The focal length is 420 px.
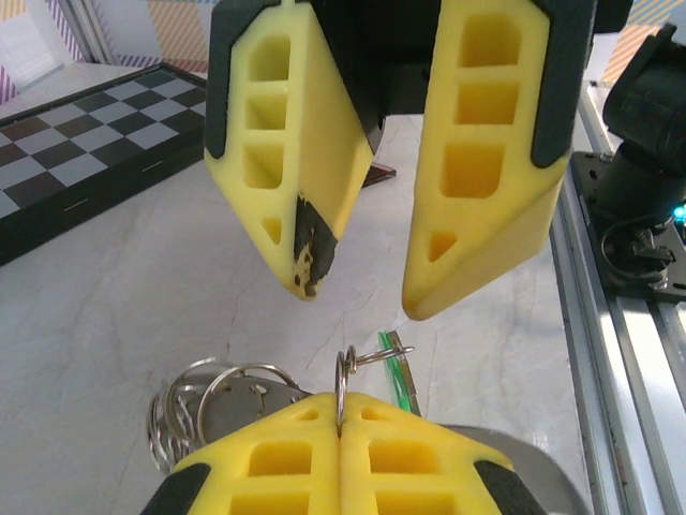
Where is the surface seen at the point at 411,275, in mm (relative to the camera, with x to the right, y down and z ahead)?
(14, 3, 80)

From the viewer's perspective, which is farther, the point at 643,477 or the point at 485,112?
the point at 643,477

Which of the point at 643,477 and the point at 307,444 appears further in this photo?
the point at 643,477

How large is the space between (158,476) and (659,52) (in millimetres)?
431

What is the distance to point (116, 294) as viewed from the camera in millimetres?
337

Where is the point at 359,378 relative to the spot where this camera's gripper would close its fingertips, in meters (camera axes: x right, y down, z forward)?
(0.014, 0.045, 0.190)

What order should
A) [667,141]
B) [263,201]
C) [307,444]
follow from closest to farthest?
[307,444], [263,201], [667,141]

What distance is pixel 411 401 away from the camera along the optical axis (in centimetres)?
26.7

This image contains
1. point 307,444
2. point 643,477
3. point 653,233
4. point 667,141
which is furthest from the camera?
point 653,233

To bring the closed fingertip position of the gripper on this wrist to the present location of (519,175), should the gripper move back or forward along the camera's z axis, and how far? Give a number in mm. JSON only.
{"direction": "back", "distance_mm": 20}

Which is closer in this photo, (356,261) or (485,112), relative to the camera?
(485,112)

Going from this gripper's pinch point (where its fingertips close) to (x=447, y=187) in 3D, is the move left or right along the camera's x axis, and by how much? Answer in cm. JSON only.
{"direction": "right", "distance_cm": 2.1}

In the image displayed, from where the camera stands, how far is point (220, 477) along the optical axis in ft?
0.200

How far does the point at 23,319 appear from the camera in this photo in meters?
0.321

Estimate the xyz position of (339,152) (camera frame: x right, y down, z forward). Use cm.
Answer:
(0.1, -2.7, 10.9)

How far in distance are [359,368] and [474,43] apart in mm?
239

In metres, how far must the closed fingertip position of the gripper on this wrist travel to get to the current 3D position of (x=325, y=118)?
0.069

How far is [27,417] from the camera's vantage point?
26.6 centimetres

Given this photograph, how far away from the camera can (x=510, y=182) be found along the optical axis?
0.239ft

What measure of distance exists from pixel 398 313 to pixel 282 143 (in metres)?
0.246

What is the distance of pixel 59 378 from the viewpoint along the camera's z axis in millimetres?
285

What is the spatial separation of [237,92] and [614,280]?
0.339m

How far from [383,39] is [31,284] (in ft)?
1.178

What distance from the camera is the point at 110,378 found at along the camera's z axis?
28.5cm

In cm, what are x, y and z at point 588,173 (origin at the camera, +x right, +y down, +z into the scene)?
(26.0, -8.8, 43.0)

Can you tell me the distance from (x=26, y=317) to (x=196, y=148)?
23.1 cm

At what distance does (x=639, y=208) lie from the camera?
0.346 metres
